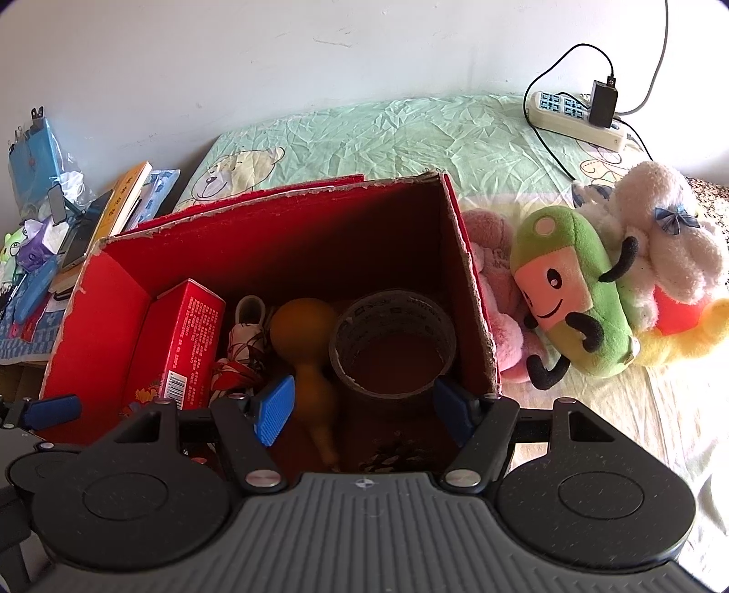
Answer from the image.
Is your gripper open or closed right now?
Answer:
It's open.
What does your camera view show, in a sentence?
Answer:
It shows a black gripper at the near edge of an open red box with several items inside, next to a pile of plush toys.
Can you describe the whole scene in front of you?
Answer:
I'm looking down into an open red box holding a printed red carton, a gourd, a roll of tape and a few other things. Plush toys are piled to the right of the box on a pale green covering, and a power strip sits behind them near the wall. On the left there is a cluttered patch with books and other odds and ends.
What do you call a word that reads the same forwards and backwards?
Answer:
It's called a palindrome.
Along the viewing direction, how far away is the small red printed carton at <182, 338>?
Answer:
Around 24.1 cm
